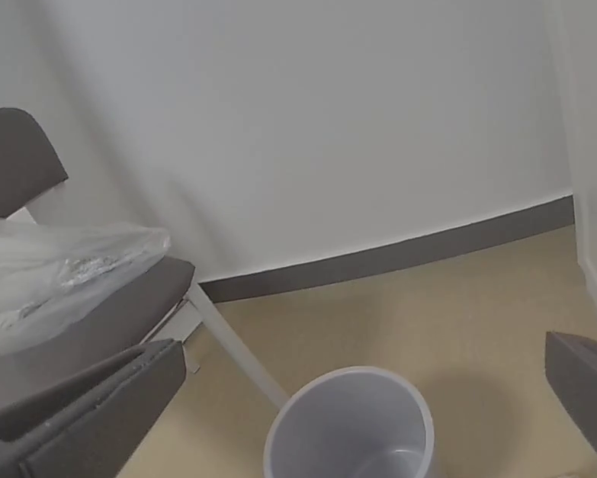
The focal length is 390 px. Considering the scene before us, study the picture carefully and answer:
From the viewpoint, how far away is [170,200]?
1059 mm

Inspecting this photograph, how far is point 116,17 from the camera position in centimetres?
76.9

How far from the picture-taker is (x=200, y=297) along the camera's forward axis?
2.075 ft

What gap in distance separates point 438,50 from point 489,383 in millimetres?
649

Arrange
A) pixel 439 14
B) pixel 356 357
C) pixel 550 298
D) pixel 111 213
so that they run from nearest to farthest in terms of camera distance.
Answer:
pixel 439 14 → pixel 550 298 → pixel 356 357 → pixel 111 213

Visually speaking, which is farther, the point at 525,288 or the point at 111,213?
the point at 111,213

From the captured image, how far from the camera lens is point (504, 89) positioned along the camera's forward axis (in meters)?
0.686

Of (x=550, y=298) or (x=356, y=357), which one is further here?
(x=356, y=357)

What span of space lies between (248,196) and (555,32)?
30.16 inches

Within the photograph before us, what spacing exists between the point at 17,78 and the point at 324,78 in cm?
72.7

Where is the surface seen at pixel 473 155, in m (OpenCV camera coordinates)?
(0.383, -0.174, 0.793)

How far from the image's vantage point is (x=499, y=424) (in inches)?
24.48

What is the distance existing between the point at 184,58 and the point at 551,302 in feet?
3.129

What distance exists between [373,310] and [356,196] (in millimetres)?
288

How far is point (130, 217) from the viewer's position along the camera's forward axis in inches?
42.86

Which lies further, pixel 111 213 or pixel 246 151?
pixel 111 213

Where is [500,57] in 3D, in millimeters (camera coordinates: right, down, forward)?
(393, -344, 646)

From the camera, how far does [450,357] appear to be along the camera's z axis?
77.3 cm

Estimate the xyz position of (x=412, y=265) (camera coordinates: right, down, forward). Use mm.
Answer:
(295, 76, 1020)

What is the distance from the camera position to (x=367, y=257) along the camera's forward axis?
40.62 inches

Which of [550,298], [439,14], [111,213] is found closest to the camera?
[439,14]

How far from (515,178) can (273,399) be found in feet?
2.308

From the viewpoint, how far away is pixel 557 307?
28.39 inches
